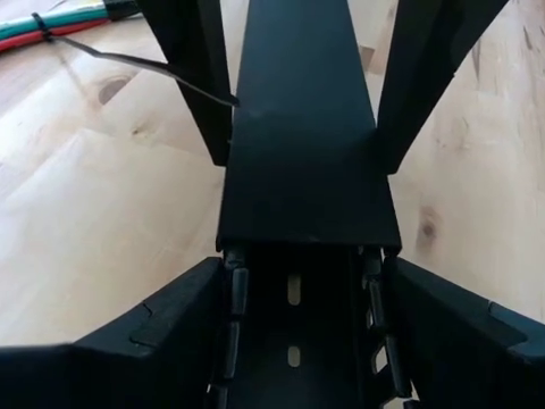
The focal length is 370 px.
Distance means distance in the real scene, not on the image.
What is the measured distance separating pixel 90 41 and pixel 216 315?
9.21 inches

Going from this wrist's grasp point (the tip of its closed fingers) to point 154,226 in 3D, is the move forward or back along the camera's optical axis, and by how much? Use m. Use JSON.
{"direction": "forward", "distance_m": 0.048}

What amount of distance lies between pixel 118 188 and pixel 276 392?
0.117 metres

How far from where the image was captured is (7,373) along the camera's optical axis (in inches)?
1.36

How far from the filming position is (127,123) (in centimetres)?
19.7

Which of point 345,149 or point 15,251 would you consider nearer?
point 345,149

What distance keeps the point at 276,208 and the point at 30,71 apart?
0.209 metres

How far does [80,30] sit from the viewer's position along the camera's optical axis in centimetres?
25.3

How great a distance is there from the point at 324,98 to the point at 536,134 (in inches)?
5.87

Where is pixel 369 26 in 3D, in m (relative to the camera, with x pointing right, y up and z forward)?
(0.073, 0.133, 0.275)

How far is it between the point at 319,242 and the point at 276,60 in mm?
82

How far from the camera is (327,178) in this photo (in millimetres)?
109

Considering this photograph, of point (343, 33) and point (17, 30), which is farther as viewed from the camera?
point (17, 30)

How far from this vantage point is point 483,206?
0.171 metres

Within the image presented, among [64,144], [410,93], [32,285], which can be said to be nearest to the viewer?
[410,93]

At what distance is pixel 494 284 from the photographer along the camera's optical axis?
0.147 m

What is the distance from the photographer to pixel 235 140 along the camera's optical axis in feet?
0.383

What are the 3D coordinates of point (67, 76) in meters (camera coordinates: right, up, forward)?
(-0.123, 0.077, 0.221)

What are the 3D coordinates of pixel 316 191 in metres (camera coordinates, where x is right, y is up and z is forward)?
(0.012, 0.004, 0.105)

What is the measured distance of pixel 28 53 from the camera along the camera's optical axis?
23.4 cm

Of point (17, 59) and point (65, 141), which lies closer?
point (65, 141)

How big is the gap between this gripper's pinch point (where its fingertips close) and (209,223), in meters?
0.064

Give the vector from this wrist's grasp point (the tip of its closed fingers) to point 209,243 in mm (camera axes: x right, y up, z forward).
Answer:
(-36, 4, 44)

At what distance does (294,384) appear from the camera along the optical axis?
0.323 ft

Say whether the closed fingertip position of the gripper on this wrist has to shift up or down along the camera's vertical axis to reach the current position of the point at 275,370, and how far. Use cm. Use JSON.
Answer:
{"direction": "down", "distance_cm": 2.5}

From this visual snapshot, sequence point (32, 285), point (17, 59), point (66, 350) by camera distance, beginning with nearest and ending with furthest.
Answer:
point (66, 350), point (32, 285), point (17, 59)
